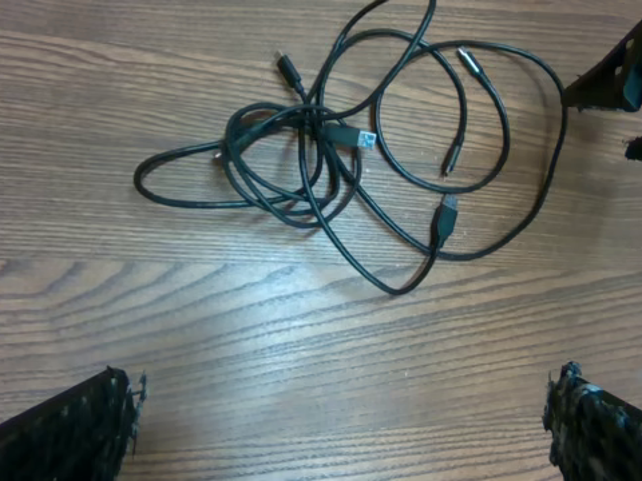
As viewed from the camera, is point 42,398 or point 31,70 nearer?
point 42,398

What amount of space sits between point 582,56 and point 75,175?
0.480 meters

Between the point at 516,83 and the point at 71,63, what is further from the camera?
the point at 516,83

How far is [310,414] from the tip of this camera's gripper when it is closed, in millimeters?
230

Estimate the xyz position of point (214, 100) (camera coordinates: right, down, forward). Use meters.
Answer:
(-0.080, -0.106, 0.336)

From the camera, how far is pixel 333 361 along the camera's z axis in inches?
12.50

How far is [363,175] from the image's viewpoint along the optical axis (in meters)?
0.352

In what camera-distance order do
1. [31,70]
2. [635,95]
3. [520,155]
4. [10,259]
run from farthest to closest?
[520,155], [31,70], [10,259], [635,95]

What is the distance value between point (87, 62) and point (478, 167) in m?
0.319

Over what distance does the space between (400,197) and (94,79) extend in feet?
0.800

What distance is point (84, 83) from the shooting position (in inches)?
12.51

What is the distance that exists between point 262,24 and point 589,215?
13.39 inches

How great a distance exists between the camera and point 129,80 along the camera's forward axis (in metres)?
0.325

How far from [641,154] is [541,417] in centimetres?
23.3

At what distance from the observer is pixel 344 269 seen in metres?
0.333

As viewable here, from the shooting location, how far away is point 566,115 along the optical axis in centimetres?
40.7

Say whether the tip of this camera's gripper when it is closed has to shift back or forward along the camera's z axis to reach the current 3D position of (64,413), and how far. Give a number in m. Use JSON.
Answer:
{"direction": "back", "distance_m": 0.018}

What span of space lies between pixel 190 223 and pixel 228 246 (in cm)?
3.1

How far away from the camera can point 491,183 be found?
1.238 ft

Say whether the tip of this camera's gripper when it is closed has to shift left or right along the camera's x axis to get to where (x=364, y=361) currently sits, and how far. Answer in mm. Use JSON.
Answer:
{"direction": "right", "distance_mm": 28}

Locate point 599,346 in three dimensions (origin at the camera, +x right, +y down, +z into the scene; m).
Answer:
(0.248, 0.095, 0.369)

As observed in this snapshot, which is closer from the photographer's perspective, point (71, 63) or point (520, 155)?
point (71, 63)

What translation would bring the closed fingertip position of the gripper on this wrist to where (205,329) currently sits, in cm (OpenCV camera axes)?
(-8.4, 2.7, 20.8)

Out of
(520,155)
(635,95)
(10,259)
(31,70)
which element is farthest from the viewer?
(520,155)

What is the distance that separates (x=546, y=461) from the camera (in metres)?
0.338

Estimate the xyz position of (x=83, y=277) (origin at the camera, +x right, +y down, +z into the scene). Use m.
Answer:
(-0.155, 0.024, 0.293)

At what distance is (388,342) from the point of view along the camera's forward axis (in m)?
0.329
